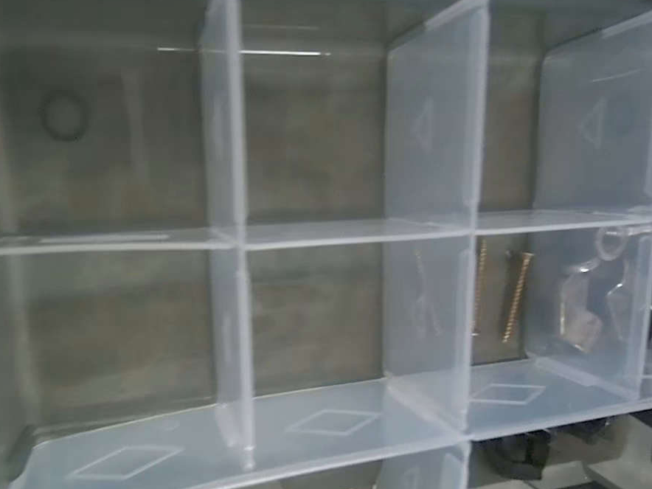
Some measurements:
Can you see whether the point at column 341, row 164 or the case located at column 99, row 321 is farther from the camera? Reply in plain English.
It would be the point at column 341, row 164.
The point at column 588, row 237 vs the point at column 186, row 421: is the first one nearer the camera?
No.
Distance of the point at column 397, row 380 from the lens? Reply in plain English.
Close to 20.2 centimeters.
distance from camera to the point at column 206, row 86? Reply in plain English.
17.1 centimeters, roughly.
Need depth of the point at column 389, row 327 from the camera. Reply in plain English.
20.8 centimeters, roughly.
